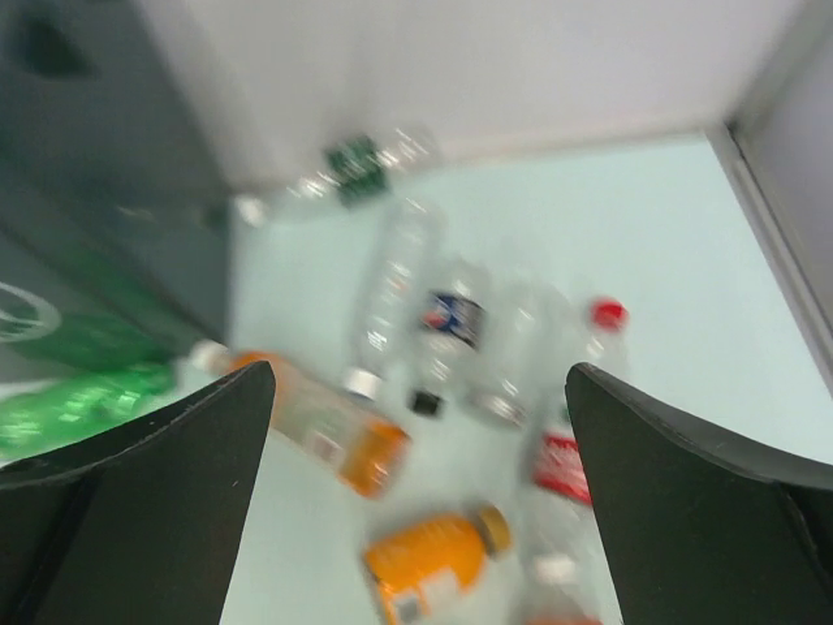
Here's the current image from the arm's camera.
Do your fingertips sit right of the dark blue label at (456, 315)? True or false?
false

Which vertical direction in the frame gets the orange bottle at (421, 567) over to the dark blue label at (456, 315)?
up

